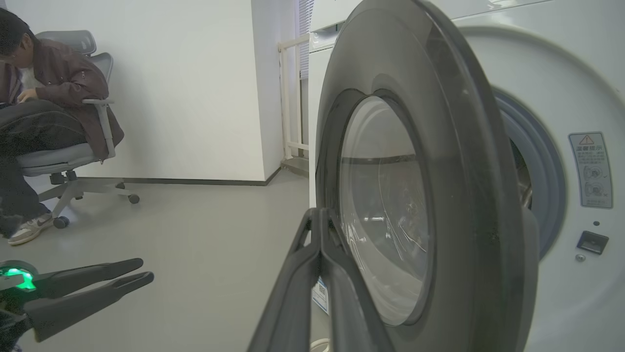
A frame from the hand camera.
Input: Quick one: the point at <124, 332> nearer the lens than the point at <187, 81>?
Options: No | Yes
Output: Yes
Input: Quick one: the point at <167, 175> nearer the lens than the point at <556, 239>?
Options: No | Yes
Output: No
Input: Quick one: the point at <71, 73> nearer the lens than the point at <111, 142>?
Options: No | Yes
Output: Yes
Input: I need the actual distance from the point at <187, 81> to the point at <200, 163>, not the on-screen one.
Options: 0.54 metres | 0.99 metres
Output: 0.54 metres
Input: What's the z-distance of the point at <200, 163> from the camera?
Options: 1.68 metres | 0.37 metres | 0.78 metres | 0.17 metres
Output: 1.68 metres
